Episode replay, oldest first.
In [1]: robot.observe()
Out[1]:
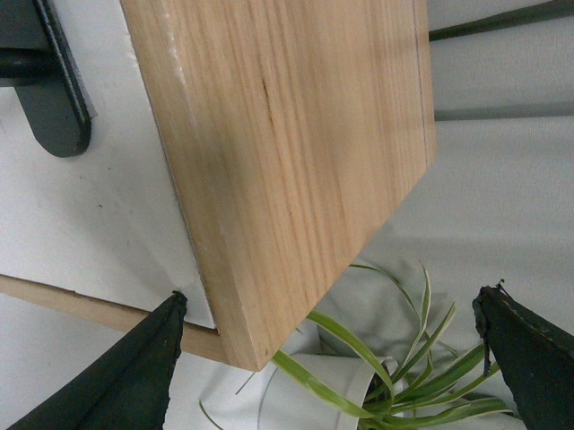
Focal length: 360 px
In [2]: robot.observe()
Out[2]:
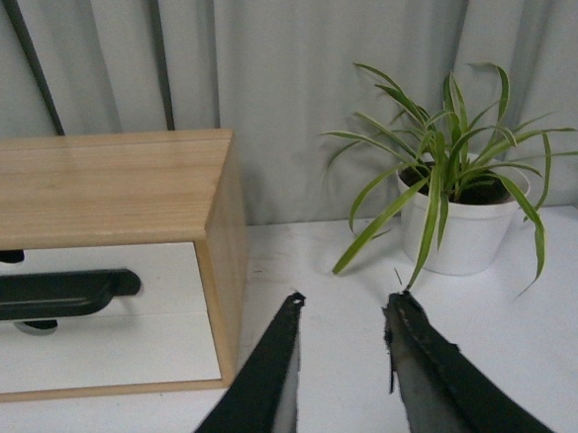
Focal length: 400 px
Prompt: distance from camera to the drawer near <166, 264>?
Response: It's roughly 13.1 in from the lens.

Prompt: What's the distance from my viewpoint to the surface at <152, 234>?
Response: About 12.5 in from the camera.

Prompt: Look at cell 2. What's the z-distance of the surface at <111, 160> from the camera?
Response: It's roughly 17.8 in from the lens.

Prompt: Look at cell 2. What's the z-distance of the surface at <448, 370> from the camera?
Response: That's 2.8 in.

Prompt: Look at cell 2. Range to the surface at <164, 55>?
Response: Approximately 20.9 in.

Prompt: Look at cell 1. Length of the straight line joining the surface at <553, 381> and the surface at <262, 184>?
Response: Approximately 3.1 in.

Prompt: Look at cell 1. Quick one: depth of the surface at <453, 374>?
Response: It's roughly 16.2 in from the lens.

